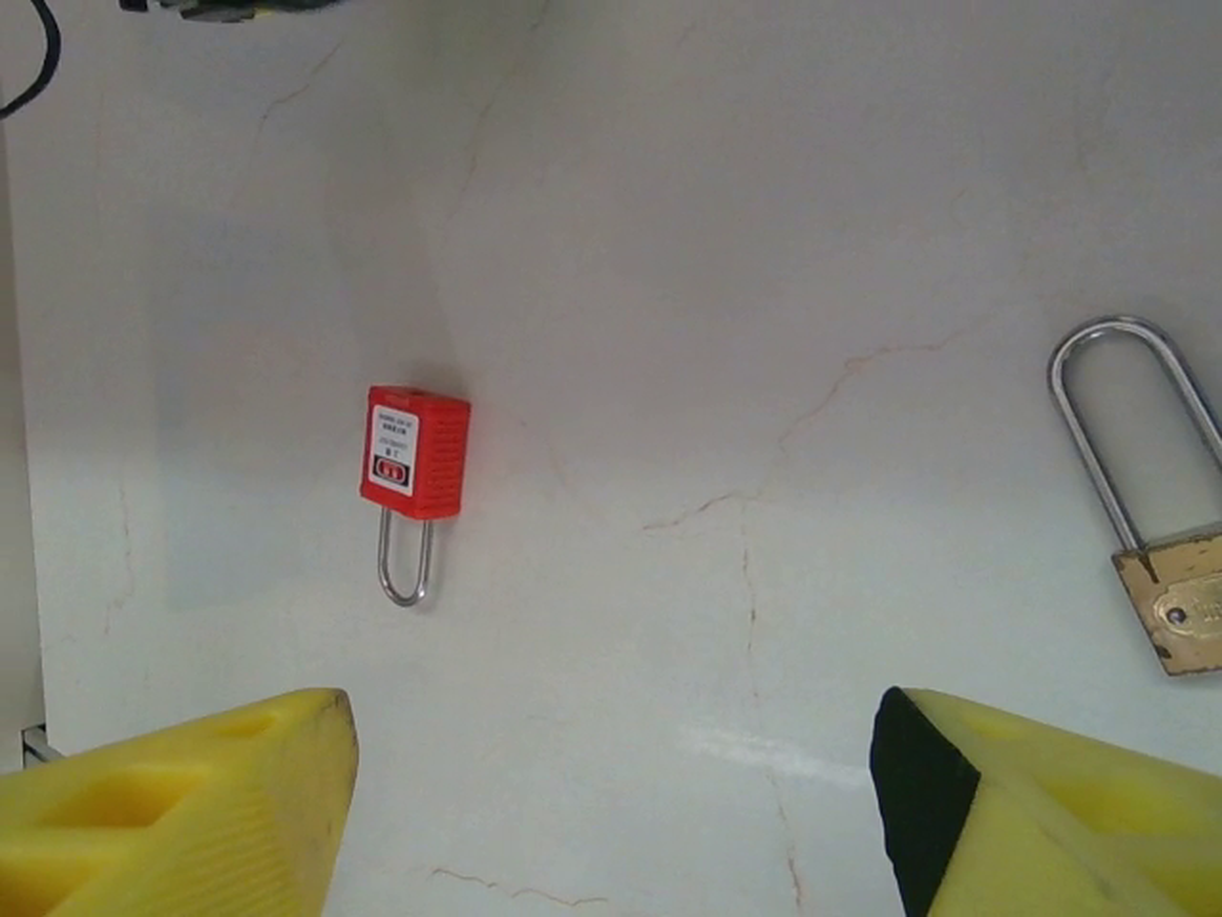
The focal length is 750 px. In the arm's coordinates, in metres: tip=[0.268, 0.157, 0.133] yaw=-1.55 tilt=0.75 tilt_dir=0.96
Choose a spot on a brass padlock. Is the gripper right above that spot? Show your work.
Brass padlock: pixel (1156, 554)
Where the gripper would land: (904, 573)
Gap right in the image ≈ 0.052 m
Gap up in the image ≈ 0.012 m
Image right, in the arm's axes = (cos(yaw), sin(yaw)) = (cos(-1.55), sin(-1.55)) = (0.021, -1.000)
Image up, in the arm's axes = (-sin(yaw), cos(yaw)) = (1.000, 0.021)
Move = gap right × image right + gap up × image up = 0.052 × (0.021, -1.000) + 0.012 × (1.000, 0.021) = (0.013, -0.052) m
New position = tip + move = (0.268, 0.157) + (0.013, -0.052) = (0.281, 0.105) m
Distance to move = √(0.013² + (-0.052)²) = 0.054 m
Lined up (within 0.02 m)? 0.054 ≥ 0.02, so no
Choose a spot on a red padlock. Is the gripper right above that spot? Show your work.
Red padlock: pixel (415, 459)
Where the gripper would land: (904, 573)
Gap right in the image ≈ -0.170 m
Gap up in the image ≈ 0.024 m
Image right, in the arm's axes = (cos(yaw), sin(yaw)) = (cos(-1.55), sin(-1.55)) = (0.021, -1.000)
Image up, in the arm's axes = (-sin(yaw), cos(yaw)) = (1.000, 0.021)
Move = gap right × image right + gap up × image up = -0.170 × (0.021, -1.000) + 0.024 × (1.000, 0.021) = (0.020, 0.171) m
New position = tip + move = (0.268, 0.157) + (0.020, 0.171) = (0.288, 0.328) m
Distance to move = √(0.020² + 0.171²) = 0.172 m
Lined up (within 0.02 m)? 0.172 ≥ 0.02, so no
